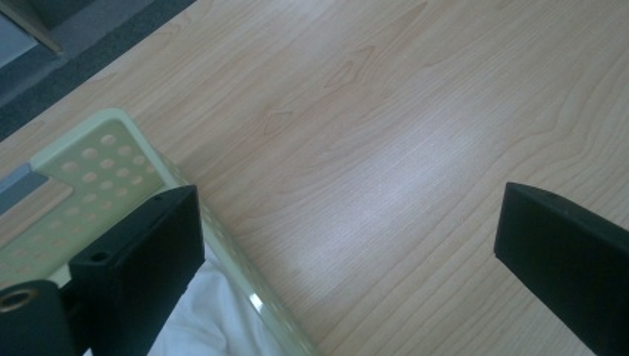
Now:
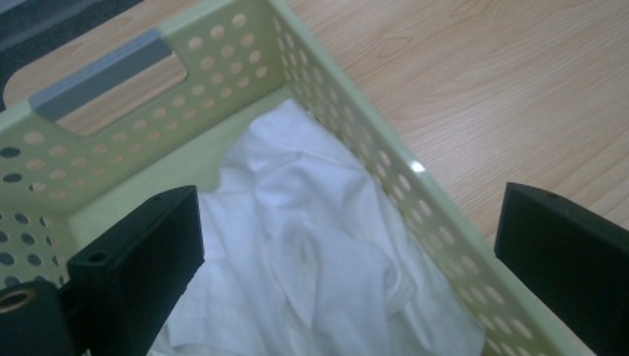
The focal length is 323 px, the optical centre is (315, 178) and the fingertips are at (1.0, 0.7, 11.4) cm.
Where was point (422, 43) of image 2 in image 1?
[301, 116]
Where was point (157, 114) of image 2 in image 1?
[54, 226]
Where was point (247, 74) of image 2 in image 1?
[137, 174]
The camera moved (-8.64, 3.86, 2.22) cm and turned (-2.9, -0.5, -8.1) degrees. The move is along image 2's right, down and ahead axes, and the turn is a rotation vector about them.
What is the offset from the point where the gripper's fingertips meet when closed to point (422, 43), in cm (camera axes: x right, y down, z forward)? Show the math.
Same point in image 1: (301, 116)
Lens distortion: small
With the camera's turn undone = (301, 116) rotated by (2.9, 0.5, 8.1) degrees = (314, 98)
Disparity in x = 314 - 422 = -108 px
Pixels from centre = 314 - 315 = -1 px
Depth = (focal length × move right - pixels from centre × move ahead) / disparity = (323 × (-8.64) - (-1) × 2.22) / (-108) = (-2790.72 - (-2.22)) / (-108) = -2788.5 / (-108) = 25.8 cm
Right of the camera = (x - centre x) × depth / focal length = (422 - 315) × 25.8 / 323 = 8.5 cm
Down from the camera = (y - centre y) × depth / focal length = (43 - 178) × 25.8 / 323 = -10.8 cm
From the fingertips = (right, down, depth) - fingertips = (8.5, -10.8, 25.8) - (1.0, 0.7, 11.4) = (7.5, -11.5, 14.4) cm
Would closing now pinch that exact spot? no
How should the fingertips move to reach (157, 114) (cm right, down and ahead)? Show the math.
Same point in image 1: (54, 226)
Lens distortion: small
With the camera's turn undone = (54, 226) rotated by (2.9, 0.5, 8.1) degrees = (57, 173)
Disparity in x = 57 - 157 = -100 px
Pixels from centre = 57 - 315 = -258 px
Depth = (focal length × move right - pixels from centre × move ahead) / disparity = (323 × (-8.64) - (-258) × 2.22) / (-100) = (-2790.72 - (-572.76)) / (-100) = -2217.96 / (-100) = 22.2 cm
Right of the camera = (x - centre x) × depth / focal length = (157 - 315) × 22.2 / 323 = -10.9 cm
Down from the camera = (y - centre y) × depth / focal length = (114 - 178) × 22.2 / 323 = -4.4 cm
From the fingertips = (right, down, depth) - fingertips = (-10.9, -4.4, 22.2) - (1.0, 0.7, 11.4) = (-11.9, -5.1, 10.8) cm
Would closing now pinch that exact spot? no
